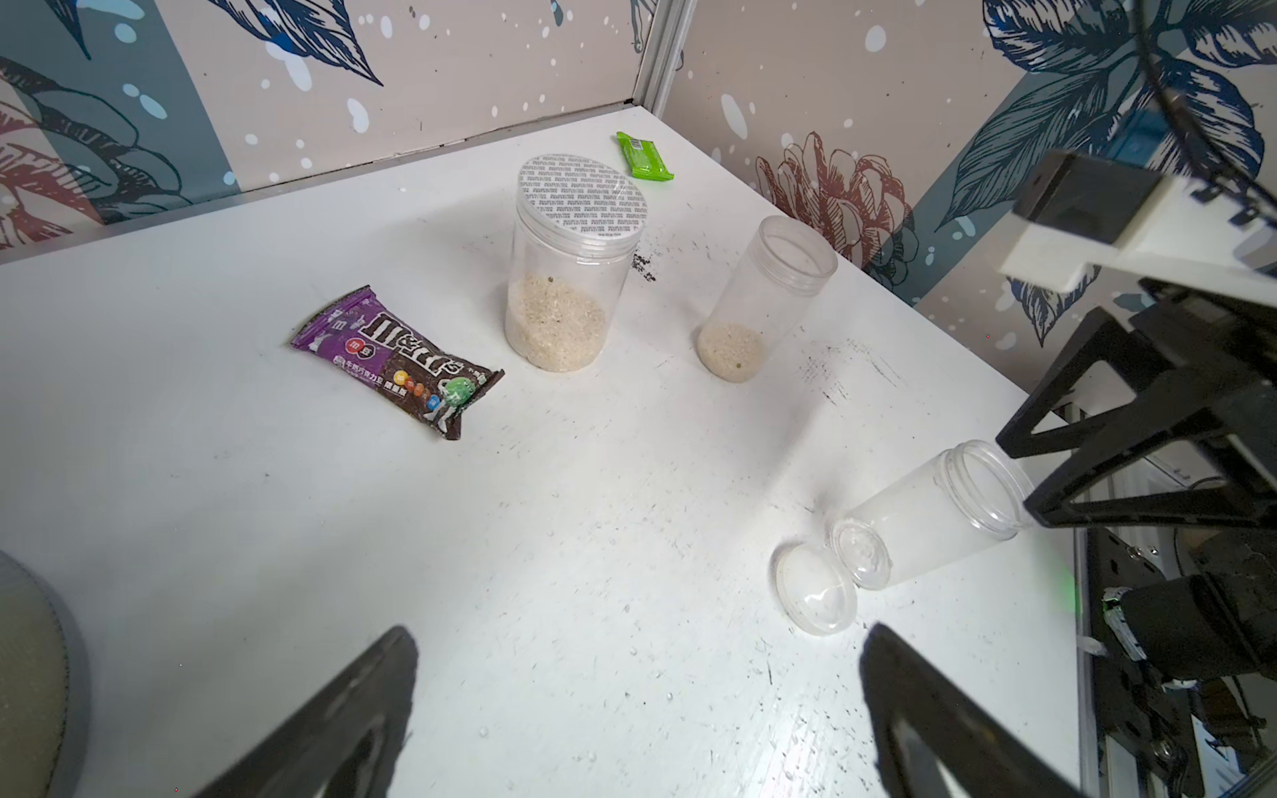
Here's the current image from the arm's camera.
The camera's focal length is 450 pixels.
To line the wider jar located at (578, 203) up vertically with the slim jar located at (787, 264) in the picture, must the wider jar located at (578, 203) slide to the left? no
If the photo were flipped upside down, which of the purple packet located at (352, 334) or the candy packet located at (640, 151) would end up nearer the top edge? the purple packet
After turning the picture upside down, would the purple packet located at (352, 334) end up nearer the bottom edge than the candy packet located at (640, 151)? no
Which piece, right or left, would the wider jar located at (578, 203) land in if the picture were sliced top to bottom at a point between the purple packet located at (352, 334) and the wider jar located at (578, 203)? right
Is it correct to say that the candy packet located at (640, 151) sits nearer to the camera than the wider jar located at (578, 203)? no
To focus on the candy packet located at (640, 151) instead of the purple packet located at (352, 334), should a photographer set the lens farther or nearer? farther
